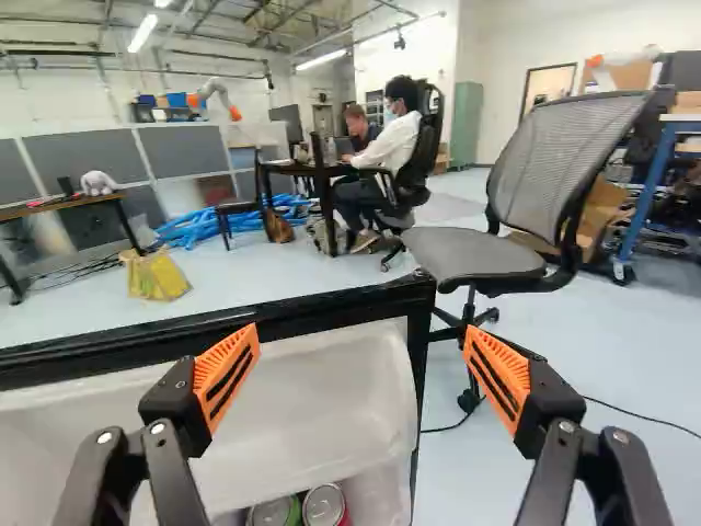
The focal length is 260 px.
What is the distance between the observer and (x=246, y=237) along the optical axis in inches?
119.68

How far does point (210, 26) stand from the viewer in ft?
19.981

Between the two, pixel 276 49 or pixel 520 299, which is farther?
pixel 276 49

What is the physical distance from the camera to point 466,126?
5930mm

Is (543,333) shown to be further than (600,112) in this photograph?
Yes

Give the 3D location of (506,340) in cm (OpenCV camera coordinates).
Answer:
(73.0, 33.3, 130.5)

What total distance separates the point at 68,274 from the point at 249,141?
2386mm

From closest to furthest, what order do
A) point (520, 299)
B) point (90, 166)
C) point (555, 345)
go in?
point (555, 345), point (520, 299), point (90, 166)

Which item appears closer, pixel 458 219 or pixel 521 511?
pixel 521 511

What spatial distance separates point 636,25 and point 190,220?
7.357m

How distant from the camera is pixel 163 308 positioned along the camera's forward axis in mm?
1780

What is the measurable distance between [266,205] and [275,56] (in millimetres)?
6819

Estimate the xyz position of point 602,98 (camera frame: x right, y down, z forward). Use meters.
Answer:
(0.743, -0.539, 0.773)

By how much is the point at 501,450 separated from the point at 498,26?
7.507 meters

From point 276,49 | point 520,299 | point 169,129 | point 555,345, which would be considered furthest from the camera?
point 276,49

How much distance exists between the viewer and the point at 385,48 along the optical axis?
5894mm

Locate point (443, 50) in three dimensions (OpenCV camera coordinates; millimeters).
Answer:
(1659, -4489, 5181)

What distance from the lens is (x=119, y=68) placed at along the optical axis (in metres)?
5.461

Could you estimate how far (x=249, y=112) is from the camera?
23.530ft

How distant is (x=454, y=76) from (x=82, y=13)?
7.313 meters

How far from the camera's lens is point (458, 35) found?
4.920 m

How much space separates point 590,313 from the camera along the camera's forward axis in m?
1.450

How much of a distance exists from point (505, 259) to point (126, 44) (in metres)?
8.582
